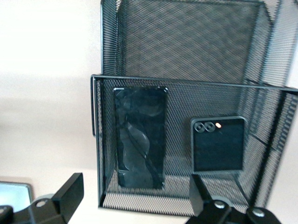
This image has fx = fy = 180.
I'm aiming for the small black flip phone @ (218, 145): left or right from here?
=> Going by the photo, right.
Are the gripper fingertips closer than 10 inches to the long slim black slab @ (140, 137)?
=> yes
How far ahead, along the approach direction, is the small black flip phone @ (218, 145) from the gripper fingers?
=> Looks like 8.3 centimeters.
